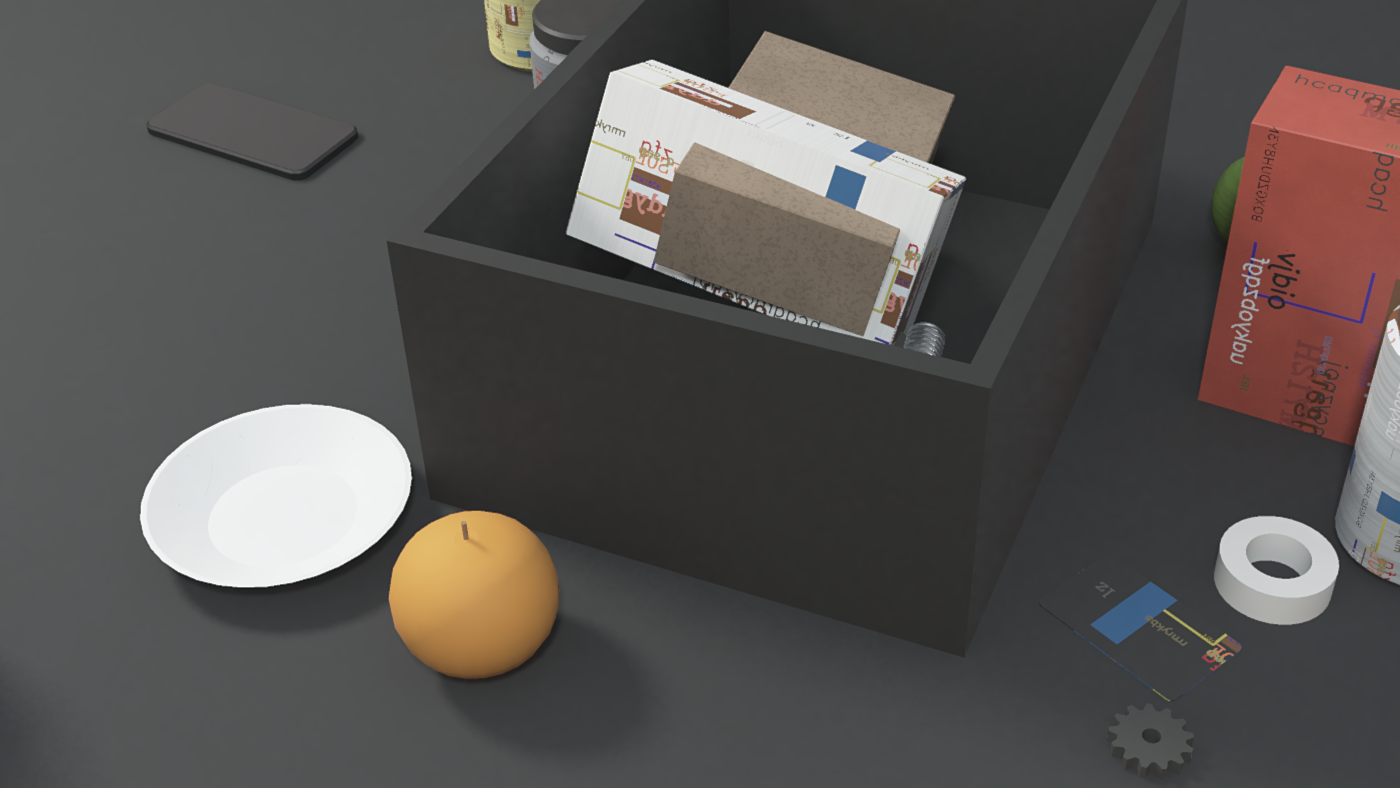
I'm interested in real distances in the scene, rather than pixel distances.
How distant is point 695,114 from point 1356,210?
335mm

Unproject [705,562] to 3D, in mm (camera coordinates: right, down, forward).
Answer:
(3, 85, 917)

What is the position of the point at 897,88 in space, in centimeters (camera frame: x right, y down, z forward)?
(11.1, -17.1, 101.3)

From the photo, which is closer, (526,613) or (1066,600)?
(526,613)

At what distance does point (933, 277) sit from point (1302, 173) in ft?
0.86

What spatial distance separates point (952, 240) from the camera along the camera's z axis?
1146 millimetres

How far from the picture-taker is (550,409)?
895mm

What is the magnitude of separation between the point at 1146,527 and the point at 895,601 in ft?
0.52

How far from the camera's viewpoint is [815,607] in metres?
0.90

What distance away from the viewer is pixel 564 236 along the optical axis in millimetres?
1027

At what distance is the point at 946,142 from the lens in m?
1.17

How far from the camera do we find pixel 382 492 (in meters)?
0.96

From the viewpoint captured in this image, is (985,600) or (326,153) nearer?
(985,600)

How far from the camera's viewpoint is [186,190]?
1.22m

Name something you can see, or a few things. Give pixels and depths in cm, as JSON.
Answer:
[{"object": "box", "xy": [1310, 257], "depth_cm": 93.5}, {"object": "plate", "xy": [275, 495], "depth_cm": 97.9}]

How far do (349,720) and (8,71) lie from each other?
2.369 ft

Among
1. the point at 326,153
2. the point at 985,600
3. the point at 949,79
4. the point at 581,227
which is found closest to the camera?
the point at 985,600

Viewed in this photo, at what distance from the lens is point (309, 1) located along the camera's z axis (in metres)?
1.43
